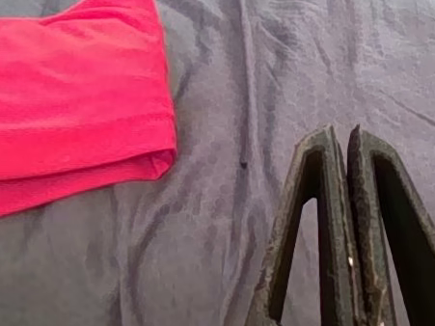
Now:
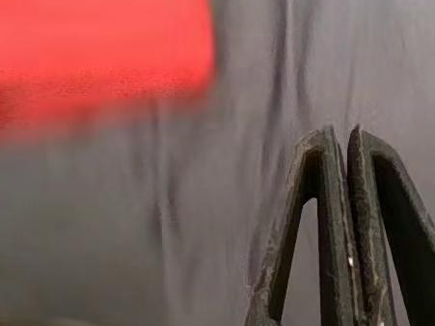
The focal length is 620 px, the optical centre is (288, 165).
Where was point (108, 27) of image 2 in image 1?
[64, 116]
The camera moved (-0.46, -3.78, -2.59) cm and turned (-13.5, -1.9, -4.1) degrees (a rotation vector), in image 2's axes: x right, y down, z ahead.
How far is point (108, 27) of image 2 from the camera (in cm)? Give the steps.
Match in image 1: (64, 116)
Lens distortion: small
With the camera's turn undone = (64, 116) rotated by (13.5, 1.9, 4.1) degrees = (86, -51)
Parallax in y = -51 − 27 = -78 px
Pixels from centre = -51 − 165 = -216 px
Depth = (focal length × move down − pixels from centre × move ahead) / parallax = (620 × (-3.78) − (-216) × (-2.59)) / (-78) = (-2343.6 − 559.44) / (-78) = -2903.04 / (-78) = 37.2 cm
